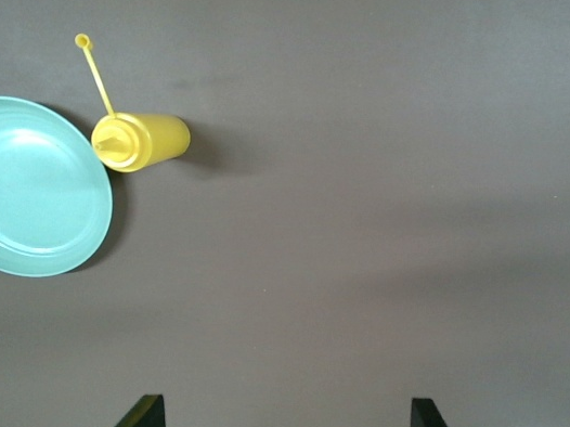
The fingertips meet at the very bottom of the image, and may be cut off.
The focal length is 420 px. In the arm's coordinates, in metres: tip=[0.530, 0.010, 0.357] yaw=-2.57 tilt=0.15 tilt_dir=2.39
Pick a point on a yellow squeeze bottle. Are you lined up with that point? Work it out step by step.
Yellow squeeze bottle: at (129, 141)
Where the gripper would land: (295, 226)
Gap right in the picture ≈ -0.127 m
Gap up in the picture ≈ 0.103 m
Picture right, in the arm's axes = (cos(yaw), sin(yaw)) = (cos(-2.57), sin(-2.57)) = (-0.841, -0.541)
Picture up, in the arm's axes = (-sin(yaw), cos(yaw)) = (0.541, -0.841)
Move = gap right × picture right + gap up × picture up = -0.127 × (-0.841, -0.541) + 0.103 × (0.541, -0.841) = (0.163, -0.018) m
New position = tip + move = (0.530, 0.010) + (0.163, -0.018) = (0.693, -0.008) m
Length of the move = √(0.163² + (-0.018)²) = 0.164 m
Lined up (within 0.02 m)? 0.164 ≥ 0.02, so no
